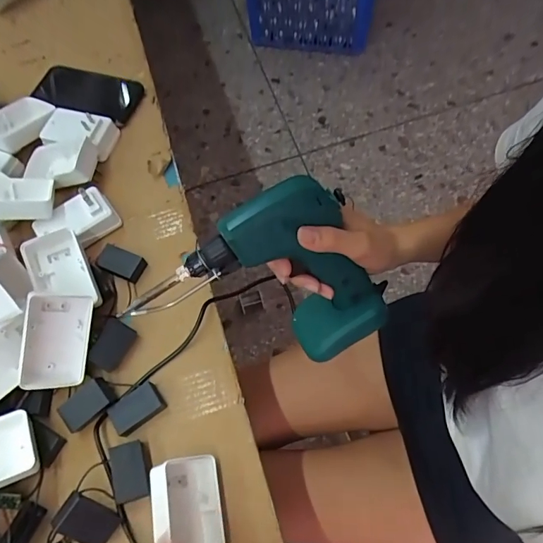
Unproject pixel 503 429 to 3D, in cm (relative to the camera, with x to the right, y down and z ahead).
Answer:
(17.0, 11.5, 31.5)

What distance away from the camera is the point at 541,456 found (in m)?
0.270

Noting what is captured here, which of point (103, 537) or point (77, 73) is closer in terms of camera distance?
point (103, 537)

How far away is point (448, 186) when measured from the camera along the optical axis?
4.326ft

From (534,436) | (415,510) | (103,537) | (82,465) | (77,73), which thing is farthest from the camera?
(77,73)

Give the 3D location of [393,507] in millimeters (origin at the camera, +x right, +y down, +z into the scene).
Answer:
(145, 280, 512)

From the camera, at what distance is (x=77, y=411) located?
0.415m

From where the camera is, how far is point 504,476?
1.054 feet

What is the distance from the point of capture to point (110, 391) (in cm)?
43.1

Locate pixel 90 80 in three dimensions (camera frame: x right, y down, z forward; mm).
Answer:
(-249, -264, 593)

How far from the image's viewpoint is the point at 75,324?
0.427 m

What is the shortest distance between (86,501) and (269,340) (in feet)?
2.742

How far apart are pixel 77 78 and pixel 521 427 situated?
650mm

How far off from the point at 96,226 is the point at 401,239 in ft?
1.108

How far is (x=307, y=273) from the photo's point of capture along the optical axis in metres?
0.381

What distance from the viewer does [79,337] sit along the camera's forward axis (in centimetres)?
42.6

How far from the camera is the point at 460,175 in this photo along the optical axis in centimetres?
133.3

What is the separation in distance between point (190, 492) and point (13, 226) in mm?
367

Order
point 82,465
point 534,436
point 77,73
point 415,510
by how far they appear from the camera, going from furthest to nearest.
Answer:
point 77,73 → point 415,510 → point 82,465 → point 534,436

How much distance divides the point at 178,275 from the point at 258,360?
0.869m

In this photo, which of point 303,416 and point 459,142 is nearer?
point 303,416

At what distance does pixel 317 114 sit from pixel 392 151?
0.271m

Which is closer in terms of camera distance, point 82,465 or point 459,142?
point 82,465
